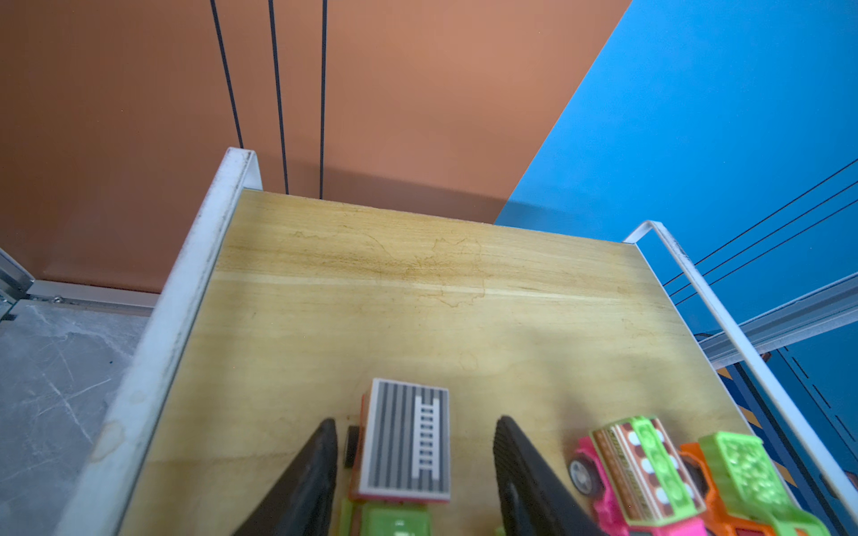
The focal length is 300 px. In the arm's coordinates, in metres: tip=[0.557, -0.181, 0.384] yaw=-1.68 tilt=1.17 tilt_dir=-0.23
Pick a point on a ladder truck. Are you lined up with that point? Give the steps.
Ladder truck: at (404, 441)
Spot straight below the gripper: (415, 436)
Error right in the picture ≈ -0.005 m
Error up in the picture ≈ -0.003 m
Picture right, in the arm's axes = (cos(yaw), sin(yaw)) = (cos(-1.68), sin(-1.68)) = (-0.109, -0.994)
Picture up, in the arm's axes = (-sin(yaw), cos(yaw)) = (0.994, -0.109)
Move = error right * picture right + error up * picture up = -0.005 * (-0.109, -0.994) + (-0.003) * (0.994, -0.109) = (-0.002, 0.005) m
New position = tip + move = (0.557, -0.181) + (-0.002, 0.005) = (0.555, -0.176) m
Distance to move = sqrt((-0.002)^2 + 0.005^2) = 0.005 m
Lined up (within 0.02 m)? 0.005 < 0.02, so yes
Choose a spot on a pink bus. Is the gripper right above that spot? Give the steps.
Pink bus: at (636, 468)
Spot straight below the gripper: (415, 436)
Error right in the picture ≈ 0.081 m
Error up in the picture ≈ -0.006 m
Picture right, in the arm's axes = (cos(yaw), sin(yaw)) = (cos(-1.68), sin(-1.68)) = (-0.109, -0.994)
Picture up, in the arm's axes = (-sin(yaw), cos(yaw)) = (0.994, -0.109)
Move = error right * picture right + error up * picture up = 0.081 * (-0.109, -0.994) + (-0.006) * (0.994, -0.109) = (-0.015, -0.080) m
New position = tip + move = (0.557, -0.181) + (-0.015, -0.080) = (0.542, -0.261) m
Distance to move = sqrt((-0.015)^2 + (-0.080)^2) = 0.081 m
Lined up (within 0.02 m)? 0.081 >= 0.02, so no
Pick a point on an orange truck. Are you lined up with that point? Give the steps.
Orange truck: at (742, 478)
Spot straight below the gripper: (415, 436)
Error right in the picture ≈ 0.138 m
Error up in the picture ≈ -0.007 m
Picture right, in the arm's axes = (cos(yaw), sin(yaw)) = (cos(-1.68), sin(-1.68)) = (-0.109, -0.994)
Picture up, in the arm's axes = (-sin(yaw), cos(yaw)) = (0.994, -0.109)
Move = error right * picture right + error up * picture up = 0.138 * (-0.109, -0.994) + (-0.007) * (0.994, -0.109) = (-0.022, -0.136) m
New position = tip + move = (0.557, -0.181) + (-0.022, -0.136) = (0.535, -0.317) m
Distance to move = sqrt((-0.022)^2 + (-0.136)^2) = 0.138 m
Lined up (within 0.02 m)? 0.138 >= 0.02, so no
